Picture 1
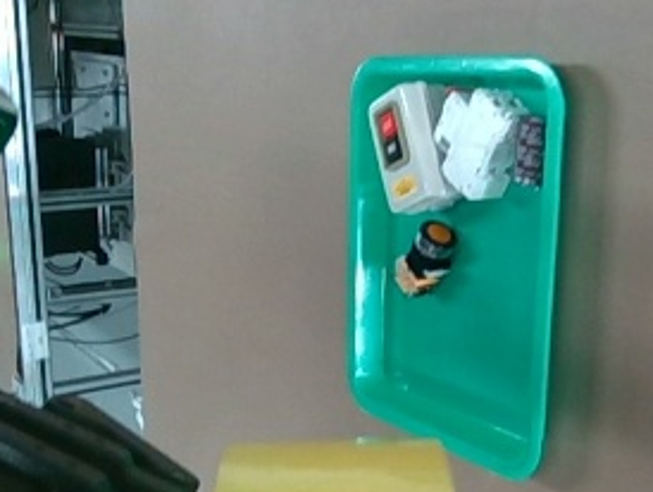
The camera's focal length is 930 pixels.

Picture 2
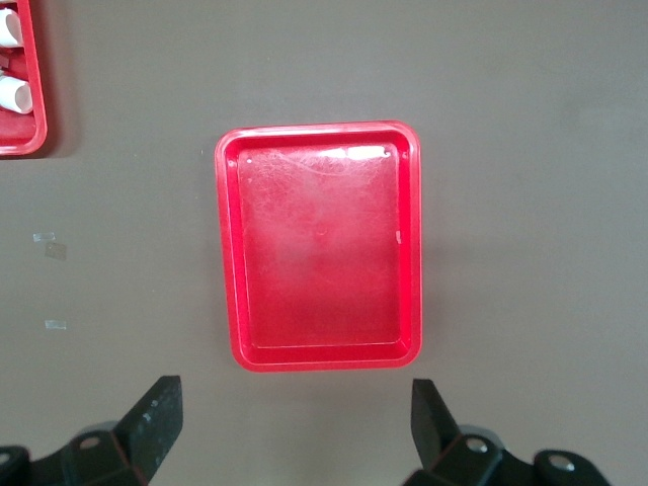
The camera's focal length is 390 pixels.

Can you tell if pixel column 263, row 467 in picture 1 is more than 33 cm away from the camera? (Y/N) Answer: N
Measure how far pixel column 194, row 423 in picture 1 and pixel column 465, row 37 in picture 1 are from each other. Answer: Best guess: 75.2 cm.
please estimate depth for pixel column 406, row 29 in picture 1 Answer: I'd say 84.6 cm.
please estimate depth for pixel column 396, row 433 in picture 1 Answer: 89.9 cm or so.
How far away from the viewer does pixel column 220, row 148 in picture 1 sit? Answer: Maybe 116.7 cm.
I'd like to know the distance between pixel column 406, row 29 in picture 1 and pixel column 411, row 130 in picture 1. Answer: Somewhere around 12.4 cm.
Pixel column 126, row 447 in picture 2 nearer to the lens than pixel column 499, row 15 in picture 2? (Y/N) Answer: Y
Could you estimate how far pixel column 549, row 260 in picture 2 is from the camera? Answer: About 54.5 cm.
